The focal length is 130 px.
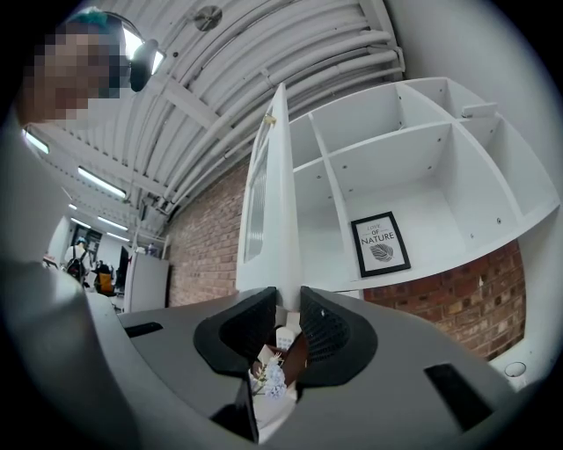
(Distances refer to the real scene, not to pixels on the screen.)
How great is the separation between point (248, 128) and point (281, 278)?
1.40 meters

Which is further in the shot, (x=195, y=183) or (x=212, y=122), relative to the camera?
(x=195, y=183)

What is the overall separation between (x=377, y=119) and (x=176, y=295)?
2.43m

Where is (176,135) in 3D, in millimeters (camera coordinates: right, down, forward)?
(-1469, -1192, 1301)

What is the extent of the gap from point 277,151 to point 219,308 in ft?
0.58

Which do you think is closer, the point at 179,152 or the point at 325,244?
the point at 325,244

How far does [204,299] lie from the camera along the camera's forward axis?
92.2 centimetres

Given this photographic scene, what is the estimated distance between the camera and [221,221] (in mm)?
1134

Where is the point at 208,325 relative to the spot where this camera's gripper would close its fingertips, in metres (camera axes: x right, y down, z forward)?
(-0.027, -0.008, -0.062)

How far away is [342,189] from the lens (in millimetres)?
444

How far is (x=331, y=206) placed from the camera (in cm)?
52.0

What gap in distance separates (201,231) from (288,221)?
1.51 m

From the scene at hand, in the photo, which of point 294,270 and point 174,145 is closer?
point 294,270

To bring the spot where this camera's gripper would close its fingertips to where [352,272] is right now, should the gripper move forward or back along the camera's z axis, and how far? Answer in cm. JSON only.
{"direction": "forward", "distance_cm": 9.4}

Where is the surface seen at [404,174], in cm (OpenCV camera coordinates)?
(41.1, -17.0, 35.1)

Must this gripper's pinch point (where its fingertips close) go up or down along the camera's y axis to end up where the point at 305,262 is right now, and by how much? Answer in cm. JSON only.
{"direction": "down", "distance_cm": 9.5}

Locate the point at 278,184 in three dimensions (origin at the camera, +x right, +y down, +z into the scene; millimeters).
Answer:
(-7, -44, 143)

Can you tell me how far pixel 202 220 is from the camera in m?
1.41

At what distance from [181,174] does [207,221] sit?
842 millimetres

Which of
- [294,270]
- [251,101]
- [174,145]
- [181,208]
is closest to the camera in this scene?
[294,270]

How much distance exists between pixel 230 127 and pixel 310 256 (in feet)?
5.37

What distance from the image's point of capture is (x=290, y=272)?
4.46 inches

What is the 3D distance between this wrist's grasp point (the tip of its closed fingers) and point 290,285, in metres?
0.01

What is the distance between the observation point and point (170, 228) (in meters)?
2.47

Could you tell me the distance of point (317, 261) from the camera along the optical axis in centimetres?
47.2

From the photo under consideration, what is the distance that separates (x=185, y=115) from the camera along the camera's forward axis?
1.10 meters

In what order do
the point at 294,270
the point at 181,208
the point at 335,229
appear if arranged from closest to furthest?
the point at 294,270, the point at 335,229, the point at 181,208
